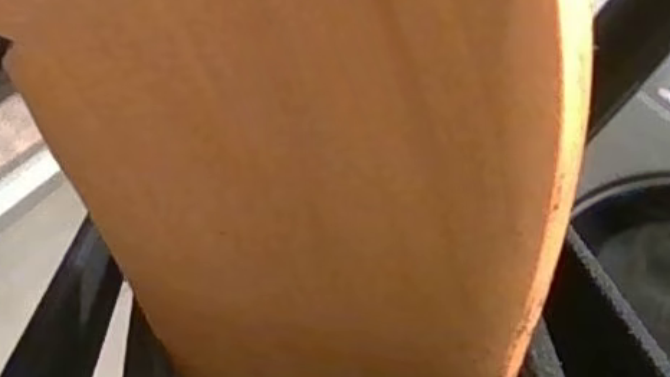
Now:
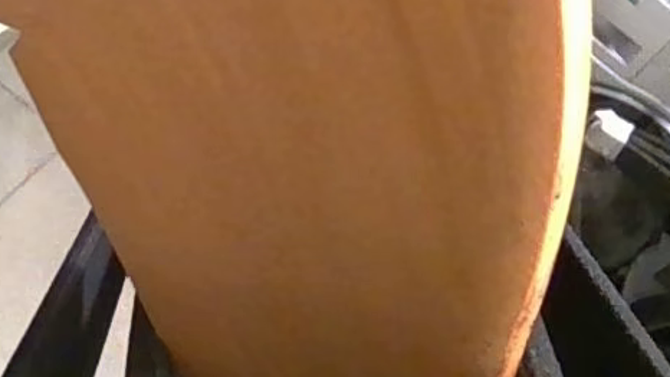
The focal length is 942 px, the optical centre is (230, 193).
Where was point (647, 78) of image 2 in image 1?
out of view
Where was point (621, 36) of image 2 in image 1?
out of view
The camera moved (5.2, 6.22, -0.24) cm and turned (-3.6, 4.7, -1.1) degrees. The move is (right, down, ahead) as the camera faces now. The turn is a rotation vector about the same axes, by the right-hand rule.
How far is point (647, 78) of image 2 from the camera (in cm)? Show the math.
In image 1: out of view, so can't triangulate
Depth by eye ≈ 127.9 cm
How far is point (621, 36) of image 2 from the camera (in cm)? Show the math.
In image 1: out of view, so can't triangulate
Depth by eye ≈ 126.7 cm
